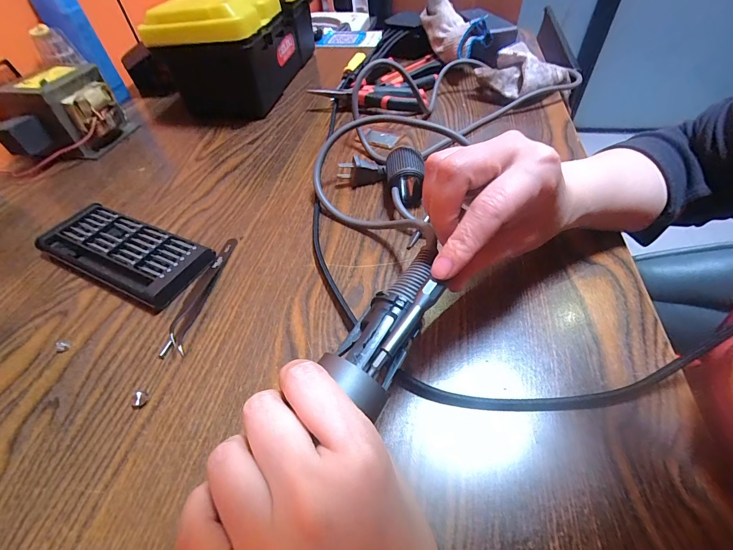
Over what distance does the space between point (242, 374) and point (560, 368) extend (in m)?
0.21

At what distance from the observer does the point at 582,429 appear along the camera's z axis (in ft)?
0.63

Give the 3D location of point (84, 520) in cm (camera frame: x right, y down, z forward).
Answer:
(-14.7, 12.8, 17.6)

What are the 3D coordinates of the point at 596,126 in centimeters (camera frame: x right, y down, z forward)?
(108.9, -70.3, 160.0)

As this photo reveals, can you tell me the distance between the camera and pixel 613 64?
148.2 centimetres

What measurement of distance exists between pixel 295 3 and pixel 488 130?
336 mm

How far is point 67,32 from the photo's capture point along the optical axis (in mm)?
450

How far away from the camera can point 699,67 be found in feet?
4.86

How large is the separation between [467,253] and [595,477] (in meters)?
0.14

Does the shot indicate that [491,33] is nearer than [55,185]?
No

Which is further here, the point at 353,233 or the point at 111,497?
the point at 353,233

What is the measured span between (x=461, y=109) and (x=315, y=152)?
210mm

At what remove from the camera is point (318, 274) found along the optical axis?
0.28m

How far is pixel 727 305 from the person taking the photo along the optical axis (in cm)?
44.7

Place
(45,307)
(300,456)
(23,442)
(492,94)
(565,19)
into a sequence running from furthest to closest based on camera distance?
(565,19) → (492,94) → (45,307) → (23,442) → (300,456)

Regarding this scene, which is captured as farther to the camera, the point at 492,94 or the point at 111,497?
the point at 492,94

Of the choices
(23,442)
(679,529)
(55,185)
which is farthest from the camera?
(55,185)

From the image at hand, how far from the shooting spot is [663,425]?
0.19 meters

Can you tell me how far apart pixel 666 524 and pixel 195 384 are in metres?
0.27

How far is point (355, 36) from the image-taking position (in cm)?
66.7

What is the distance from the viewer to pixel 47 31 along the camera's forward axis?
42.1 cm

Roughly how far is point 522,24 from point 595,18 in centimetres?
49.3

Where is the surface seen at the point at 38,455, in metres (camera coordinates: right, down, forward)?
(-0.192, 0.106, 0.198)
